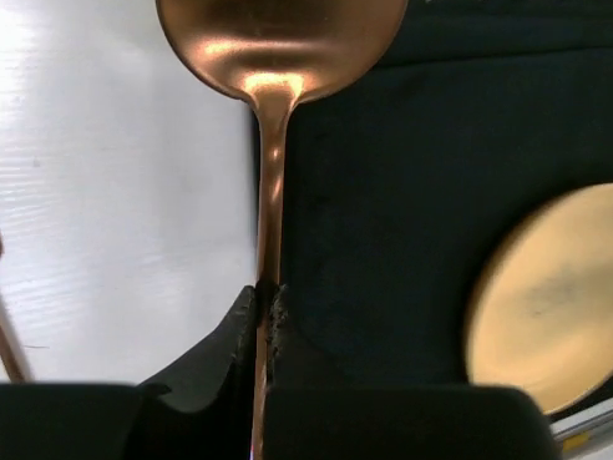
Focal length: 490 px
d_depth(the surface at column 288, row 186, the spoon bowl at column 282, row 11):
0.143 m
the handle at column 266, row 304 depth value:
0.133 m
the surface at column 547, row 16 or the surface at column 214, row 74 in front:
the surface at column 214, row 74
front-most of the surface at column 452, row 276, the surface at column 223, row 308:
the surface at column 223, row 308
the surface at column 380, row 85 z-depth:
0.275 m
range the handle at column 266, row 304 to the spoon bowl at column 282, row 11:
0.078 m
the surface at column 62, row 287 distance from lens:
0.247 m
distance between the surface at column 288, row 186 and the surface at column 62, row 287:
0.130 m
